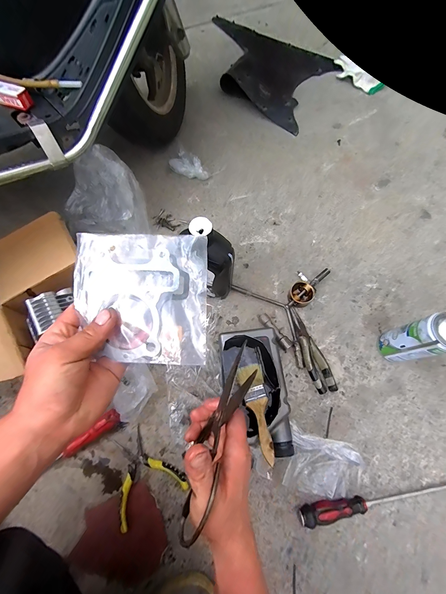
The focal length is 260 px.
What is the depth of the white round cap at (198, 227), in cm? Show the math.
Edge pixels: (188, 226), (212, 226)
Real size across the line of sight ≈ 3.9 cm
Apparent size = 212 - 188 = 24 px
Depth = focal length · real size / apparent size = 260 · 3.9 / 24 = 42.2 cm
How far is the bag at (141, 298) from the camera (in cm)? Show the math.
Edge pixels: (73, 299), (206, 299)
Real size across the line of sight ≈ 13.9 cm
Apparent size = 206 - 73 = 133 px
Depth = focal length · real size / apparent size = 260 · 13.9 / 133 = 27.2 cm
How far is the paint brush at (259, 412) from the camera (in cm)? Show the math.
Edge pixels: (249, 365), (272, 468)
Real size across the line of sight ≈ 18.8 cm
Apparent size = √((272 - 249)² + (468 - 365)²) = 106 px
Depth = focal length · real size / apparent size = 260 · 18.8 / 106 = 46.1 cm
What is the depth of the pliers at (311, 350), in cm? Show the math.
Edge pixels: (290, 309), (337, 391)
Real size across the line of sight ≈ 19.6 cm
Apparent size = √((337 - 290)² + (391 - 309)²) = 95 px
Depth = focal length · real size / apparent size = 260 · 19.6 / 95 = 53.6 cm
